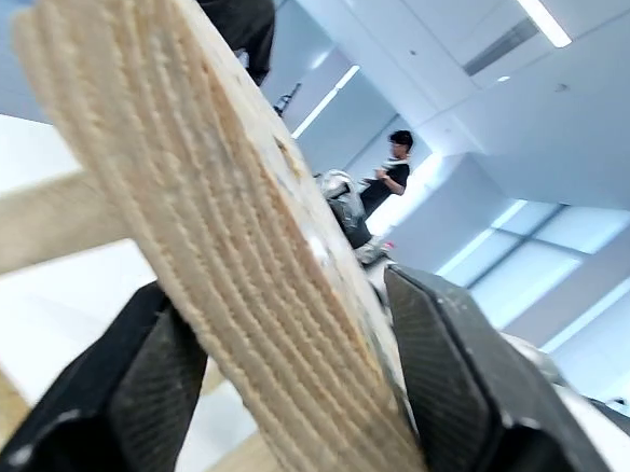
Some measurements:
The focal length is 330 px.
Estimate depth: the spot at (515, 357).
Roughly 2.5 in from the viewpoint.
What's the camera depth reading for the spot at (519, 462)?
Estimated at 2.3 in.
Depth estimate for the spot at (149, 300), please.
The spot at (149, 300) sits about 2.4 in away.
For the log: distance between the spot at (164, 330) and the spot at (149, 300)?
~0.4 in
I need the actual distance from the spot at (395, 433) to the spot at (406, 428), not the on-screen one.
They're about 0.1 in apart.
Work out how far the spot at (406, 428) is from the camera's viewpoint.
Depth: 2.8 in.
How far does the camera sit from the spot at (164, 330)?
Somewhere near 2.7 in.
